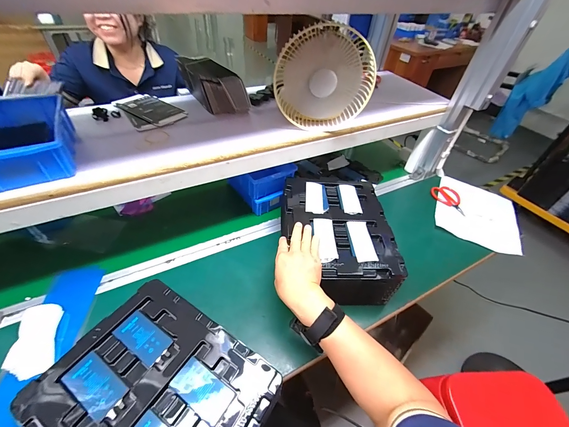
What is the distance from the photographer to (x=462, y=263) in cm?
65.5

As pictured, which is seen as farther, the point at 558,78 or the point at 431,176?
the point at 558,78

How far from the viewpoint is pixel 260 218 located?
696 mm

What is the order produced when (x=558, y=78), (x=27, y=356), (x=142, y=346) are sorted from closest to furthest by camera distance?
(x=142, y=346)
(x=27, y=356)
(x=558, y=78)

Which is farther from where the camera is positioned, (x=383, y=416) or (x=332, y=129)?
(x=332, y=129)

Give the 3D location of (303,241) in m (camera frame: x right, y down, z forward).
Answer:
(0.036, 0.054, 0.483)

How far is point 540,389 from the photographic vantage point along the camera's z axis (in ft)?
2.19

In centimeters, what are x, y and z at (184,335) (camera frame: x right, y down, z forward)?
(-15.1, 18.4, 38.9)

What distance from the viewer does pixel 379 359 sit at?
363 millimetres

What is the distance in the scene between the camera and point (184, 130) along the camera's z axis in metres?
0.54

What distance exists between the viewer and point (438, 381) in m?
0.71

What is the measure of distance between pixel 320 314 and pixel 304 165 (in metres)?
0.57

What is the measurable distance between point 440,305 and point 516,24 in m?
1.04

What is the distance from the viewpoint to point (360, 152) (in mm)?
1049

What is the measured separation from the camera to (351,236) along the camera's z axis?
0.53 metres

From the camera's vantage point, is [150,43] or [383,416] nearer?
[383,416]

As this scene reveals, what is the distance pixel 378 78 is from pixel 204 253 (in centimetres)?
74.8

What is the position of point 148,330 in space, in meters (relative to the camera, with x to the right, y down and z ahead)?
(-0.209, 0.179, 0.395)

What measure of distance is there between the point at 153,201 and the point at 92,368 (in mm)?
431

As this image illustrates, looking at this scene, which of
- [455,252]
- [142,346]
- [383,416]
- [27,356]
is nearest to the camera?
[383,416]

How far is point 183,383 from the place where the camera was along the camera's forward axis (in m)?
0.35

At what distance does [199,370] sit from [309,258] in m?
0.23

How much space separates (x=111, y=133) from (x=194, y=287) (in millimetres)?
350
